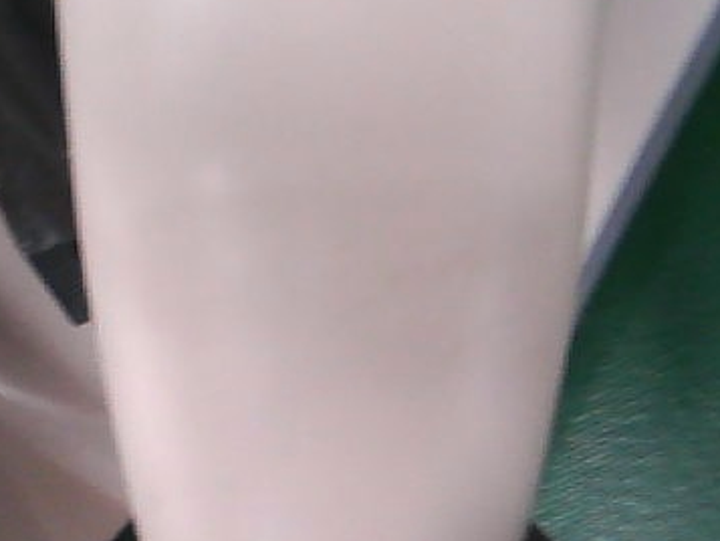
<question>Which of these is closer to the viewer: the spot at pixel 587,301 or the broom @ 333,273?</question>
<answer>the broom @ 333,273</answer>
<question>Is the spot at pixel 517,338 out past 20 cm from the camera? (yes/no)</question>
<answer>no</answer>
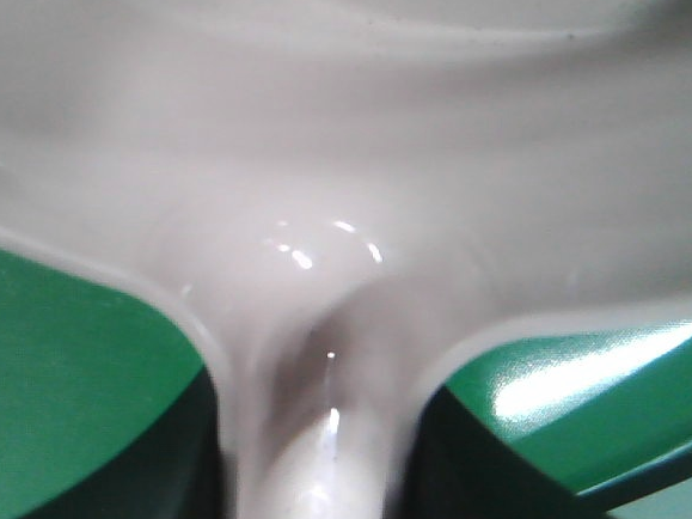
<question>Which of these is closer to the viewer: the spot at pixel 360,98 or the handle @ 320,455?</question>
<answer>the handle @ 320,455</answer>
<question>Is the spot at pixel 149,315 out past 38 cm from the camera? (yes/no)</question>
<answer>no</answer>
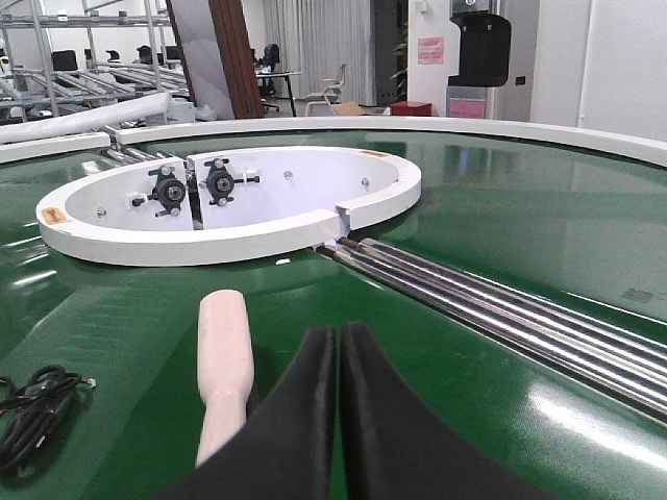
<question>Which of these is closer to the viewer: the spot at pixel 287,170 or the spot at pixel 329,141?</question>
<answer>the spot at pixel 287,170</answer>
<question>Is the spot at pixel 345,314 out past 20 cm from the camera? (yes/no)</question>
<answer>yes</answer>
